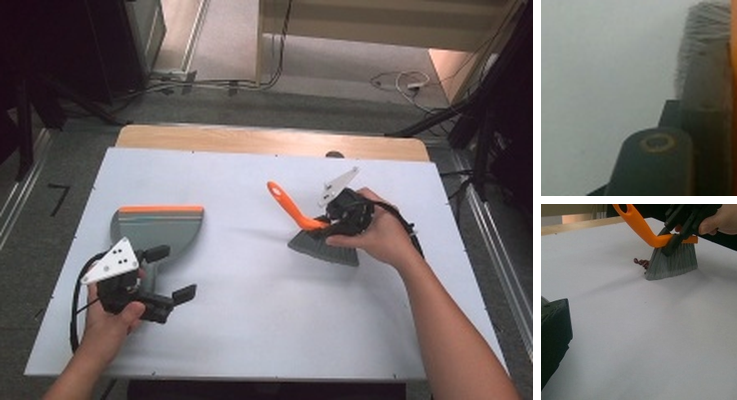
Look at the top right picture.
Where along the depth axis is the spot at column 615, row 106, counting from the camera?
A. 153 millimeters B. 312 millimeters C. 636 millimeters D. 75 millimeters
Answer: A
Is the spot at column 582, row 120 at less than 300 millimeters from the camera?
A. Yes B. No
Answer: A
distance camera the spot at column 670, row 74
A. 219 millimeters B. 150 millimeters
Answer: B
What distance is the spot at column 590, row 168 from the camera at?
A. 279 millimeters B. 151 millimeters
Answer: B
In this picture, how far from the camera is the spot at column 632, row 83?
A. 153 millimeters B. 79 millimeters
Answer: A
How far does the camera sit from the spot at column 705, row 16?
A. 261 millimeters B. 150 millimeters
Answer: B
